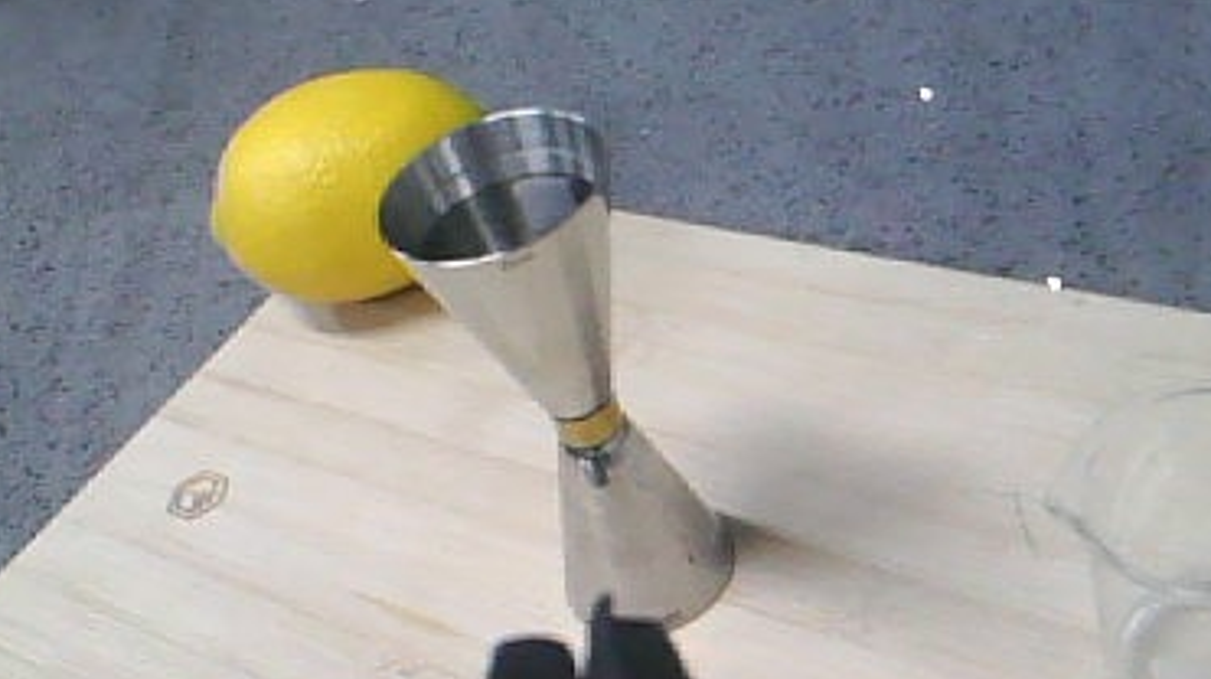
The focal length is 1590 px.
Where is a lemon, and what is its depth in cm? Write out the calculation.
Pixel: (311, 158)
Edges: (283, 293), (380, 68)
Size in the image = √((380 - 283)² + (293 - 68)²) = 245 px
Actual size ≈ 7.0 cm
Depth = focal length · actual size / size in the image = 1590 · 7.0 / 245 = 45.4 cm
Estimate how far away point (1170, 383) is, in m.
0.372
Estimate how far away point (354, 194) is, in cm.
44.1
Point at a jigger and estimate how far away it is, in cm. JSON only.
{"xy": [494, 217], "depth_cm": 32.3}
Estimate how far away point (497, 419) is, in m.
0.428
